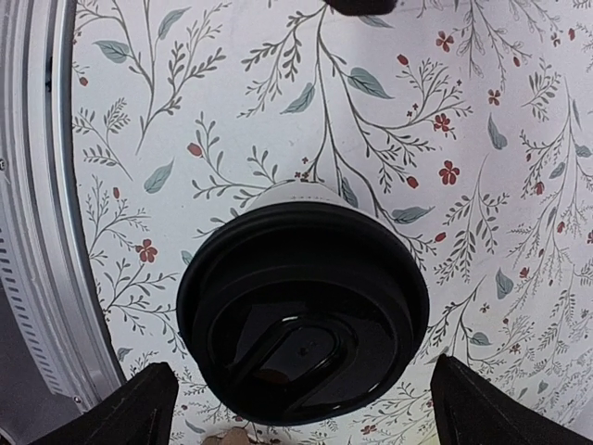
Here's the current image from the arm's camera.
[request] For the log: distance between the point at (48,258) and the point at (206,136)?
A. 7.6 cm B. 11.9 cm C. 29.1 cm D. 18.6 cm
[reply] D
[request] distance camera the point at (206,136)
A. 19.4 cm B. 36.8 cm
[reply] A
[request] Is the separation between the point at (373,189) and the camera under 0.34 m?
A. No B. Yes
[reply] B
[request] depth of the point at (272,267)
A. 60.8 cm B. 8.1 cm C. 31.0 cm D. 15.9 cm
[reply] B
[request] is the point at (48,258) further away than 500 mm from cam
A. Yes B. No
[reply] B
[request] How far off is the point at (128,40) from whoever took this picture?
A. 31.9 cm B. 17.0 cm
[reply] B
